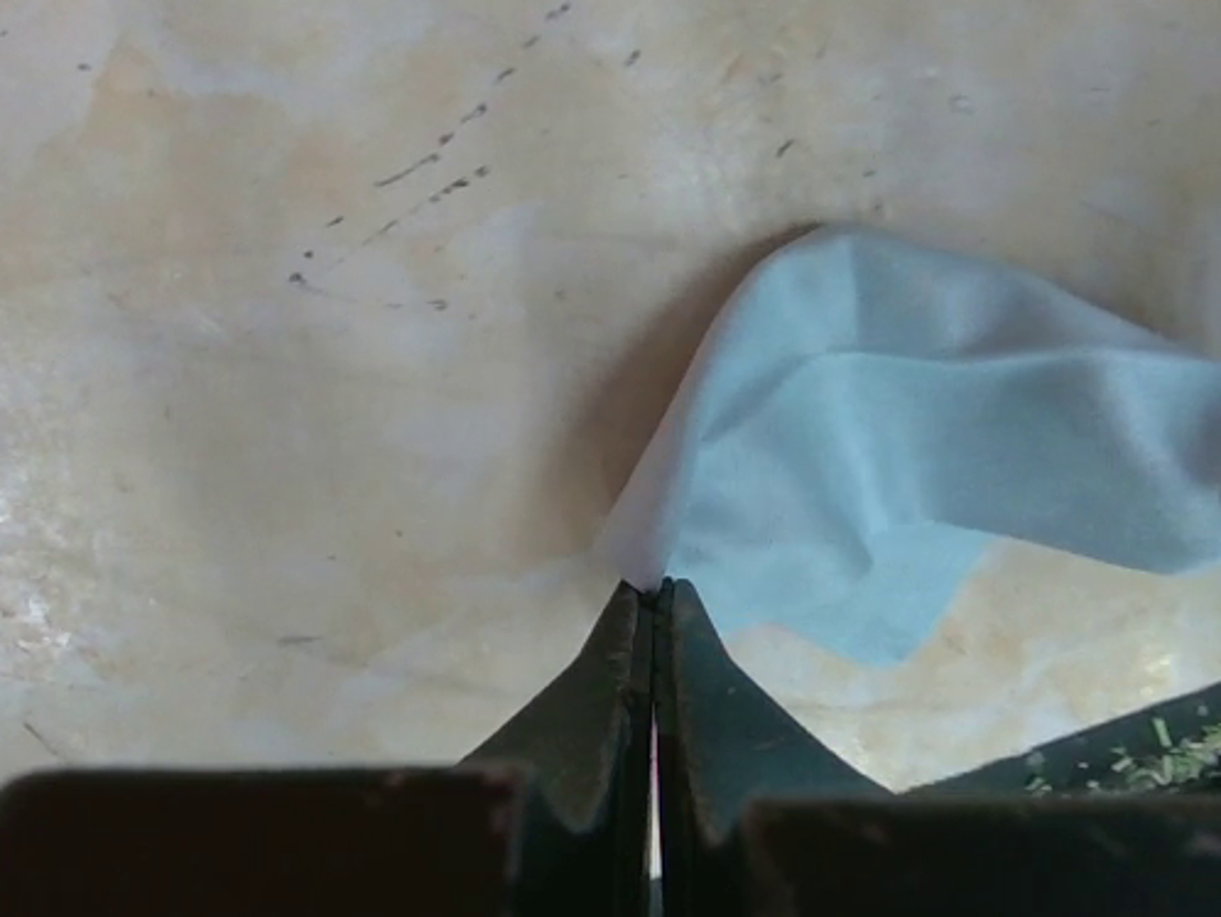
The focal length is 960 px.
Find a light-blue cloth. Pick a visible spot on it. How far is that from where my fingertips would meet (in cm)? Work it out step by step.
Where the fingertips would meet: at (658, 605), depth ≈ 14.9 cm
Light-blue cloth: at (893, 405), depth ≈ 15.5 cm
Forward = object depth − fingertip depth = 15.5 − 14.9 = 0.6 cm
Right of the fingertips ≈ 3.8 cm
Down from the fingertips ≈ -3.1 cm
Straight-line distance = √(forward² + right² + down²) = √(0.6² + 3.8² + (-3.1)²) = 4.9 cm
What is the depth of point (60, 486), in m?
0.14
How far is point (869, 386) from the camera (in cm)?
15.5
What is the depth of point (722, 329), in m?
0.16
